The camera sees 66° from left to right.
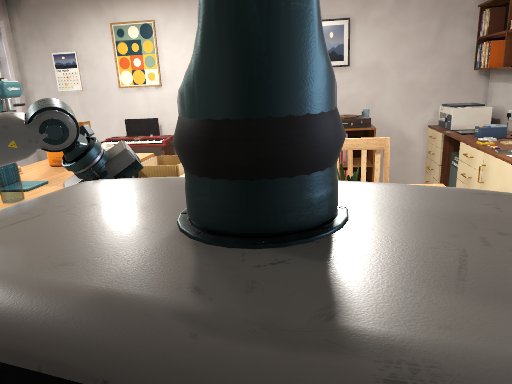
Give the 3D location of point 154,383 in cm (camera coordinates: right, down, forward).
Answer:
(-2.2, 4.1, 8.3)

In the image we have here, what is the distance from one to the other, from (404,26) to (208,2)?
14.070 ft

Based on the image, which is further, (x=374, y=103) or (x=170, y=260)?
(x=374, y=103)

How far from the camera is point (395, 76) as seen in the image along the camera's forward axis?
3.97 m

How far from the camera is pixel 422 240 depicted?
0.421 ft

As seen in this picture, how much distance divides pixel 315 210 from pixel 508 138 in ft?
11.18

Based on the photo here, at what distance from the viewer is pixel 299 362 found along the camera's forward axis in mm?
79

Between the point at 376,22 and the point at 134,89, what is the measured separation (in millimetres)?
2661

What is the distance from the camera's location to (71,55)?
4373mm

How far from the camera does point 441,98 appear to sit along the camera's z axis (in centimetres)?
396.3

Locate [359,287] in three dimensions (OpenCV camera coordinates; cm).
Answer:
(2.7, 2.5, 10.2)

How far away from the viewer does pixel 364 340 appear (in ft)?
0.27

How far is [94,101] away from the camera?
4.50 meters

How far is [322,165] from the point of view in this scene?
0.438 ft

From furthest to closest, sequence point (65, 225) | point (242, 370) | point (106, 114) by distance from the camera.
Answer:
1. point (106, 114)
2. point (65, 225)
3. point (242, 370)

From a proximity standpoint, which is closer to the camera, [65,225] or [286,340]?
[286,340]

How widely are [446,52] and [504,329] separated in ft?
14.44

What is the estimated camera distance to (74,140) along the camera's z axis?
0.61m

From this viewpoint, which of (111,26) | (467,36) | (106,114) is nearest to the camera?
(467,36)

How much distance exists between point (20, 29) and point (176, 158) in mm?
3318

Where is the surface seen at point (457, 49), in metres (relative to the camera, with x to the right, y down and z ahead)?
(1.969, -1.392, 3.818)

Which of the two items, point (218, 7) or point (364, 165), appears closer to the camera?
point (218, 7)

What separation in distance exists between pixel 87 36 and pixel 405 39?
11.041ft
